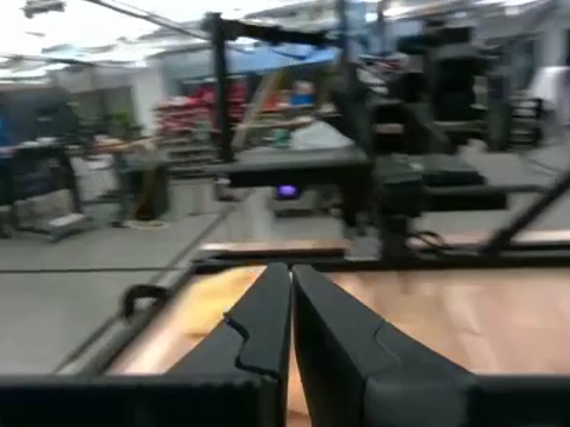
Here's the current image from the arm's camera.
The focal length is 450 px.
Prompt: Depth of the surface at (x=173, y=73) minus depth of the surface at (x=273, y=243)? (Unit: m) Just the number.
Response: 3.93

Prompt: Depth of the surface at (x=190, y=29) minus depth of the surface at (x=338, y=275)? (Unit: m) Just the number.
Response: 3.96

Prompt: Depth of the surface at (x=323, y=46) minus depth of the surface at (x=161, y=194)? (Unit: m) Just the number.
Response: -2.94

